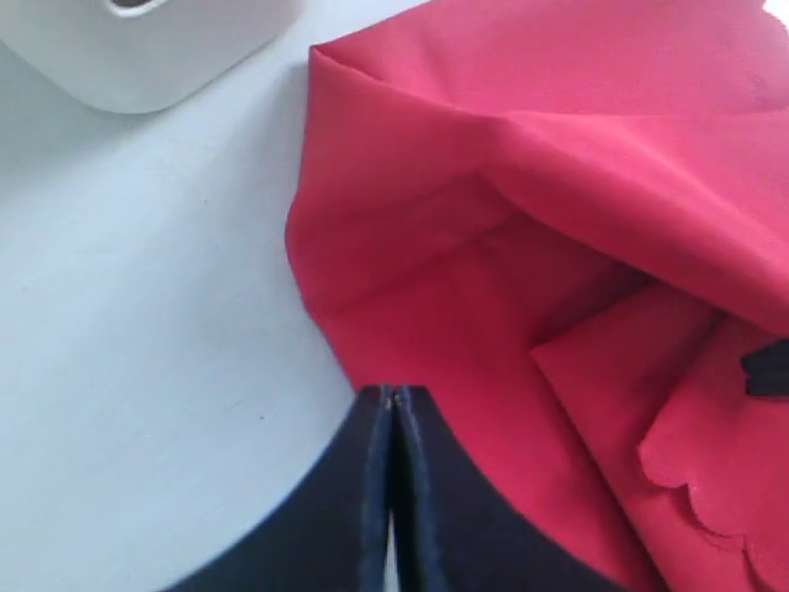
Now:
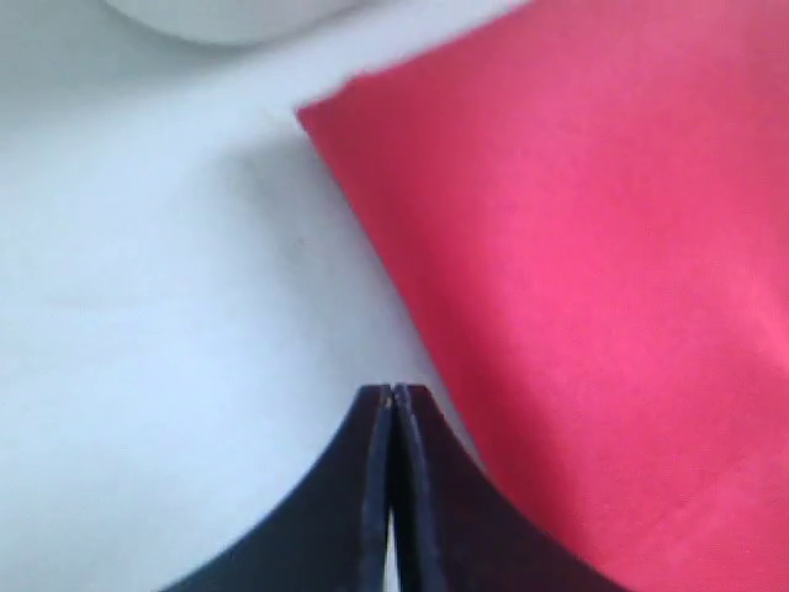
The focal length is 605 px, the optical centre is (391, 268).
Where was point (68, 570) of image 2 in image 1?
[118, 378]
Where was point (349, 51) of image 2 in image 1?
[210, 86]
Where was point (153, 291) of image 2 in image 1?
[130, 237]
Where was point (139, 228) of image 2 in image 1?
[116, 206]
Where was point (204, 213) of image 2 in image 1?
[148, 192]
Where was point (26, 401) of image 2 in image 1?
[79, 302]
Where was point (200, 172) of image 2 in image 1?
[141, 170]
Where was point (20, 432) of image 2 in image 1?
[79, 318]
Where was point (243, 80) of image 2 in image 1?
[154, 115]
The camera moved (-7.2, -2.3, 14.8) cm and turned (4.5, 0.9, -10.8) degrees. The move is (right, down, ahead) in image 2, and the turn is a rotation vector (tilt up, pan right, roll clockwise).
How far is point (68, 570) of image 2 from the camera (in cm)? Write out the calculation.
Same point in image 1: (118, 378)
Lens distortion: small
Without the rotation = (118, 378) rotated by (-4.5, -0.9, 10.8) degrees = (82, 373)
Disparity in y = 373 - 570 = -197 px
Pixels from centre = 373 - 268 = 105 px
Depth = (focal length * move down - pixels from centre * move ahead) / disparity = (605 * (-2.3) - 105 * 14.8) / (-197) = (-1391.5 - 1554) / (-197) = -2945.5 / (-197) = 15.0 cm
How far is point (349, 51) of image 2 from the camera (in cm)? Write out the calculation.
Same point in image 1: (210, 86)
Lens distortion: small
Without the rotation = (210, 86) rotated by (-4.5, -0.9, 10.8) degrees = (236, 105)
Disparity in x = 236 - 349 = -113 px
Pixels from centre = 236 - 391 = -155 px
Depth = (focal length * move right - pixels from centre * move ahead) / disparity = (605 * (-7.2) - (-155) * 14.8) / (-113) = (-4356 - (-2294)) / (-113) = -2062 / (-113) = 18.2 cm
